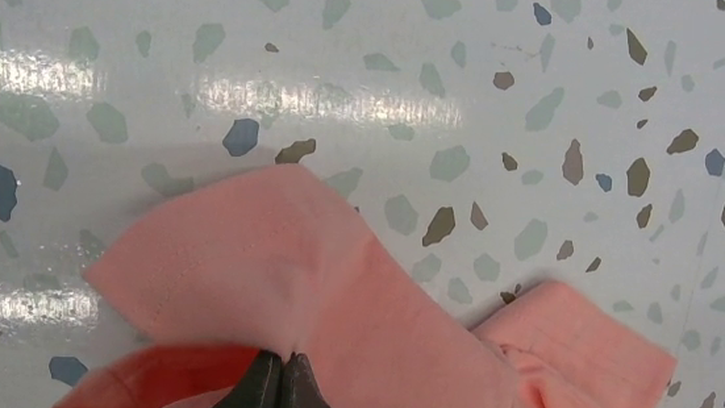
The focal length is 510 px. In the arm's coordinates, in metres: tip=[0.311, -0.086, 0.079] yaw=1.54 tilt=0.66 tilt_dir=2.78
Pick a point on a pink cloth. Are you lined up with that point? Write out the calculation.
Pink cloth: at (258, 259)
Where the gripper would land if lowered vertically: (249, 299)
Error right in the image ≈ -0.002 m
Error up in the image ≈ 0.023 m
Image right, in the arm's axes = (cos(yaw), sin(yaw)) = (cos(1.54), sin(1.54)) = (0.031, 1.000)
Image up, in the arm's axes = (-sin(yaw), cos(yaw)) = (-1.000, 0.031)
Move = error right * image right + error up * image up = -0.002 * (0.031, 1.000) + 0.023 * (-1.000, 0.031) = (-0.023, -0.001) m
New position = tip + move = (0.311, -0.086) + (-0.023, -0.001) = (0.288, -0.087) m
Length of the move = sqrt((-0.023)^2 + (-0.001)^2) = 0.023 m
Lined up (within 0.02 m)? 0.023 >= 0.02, so no
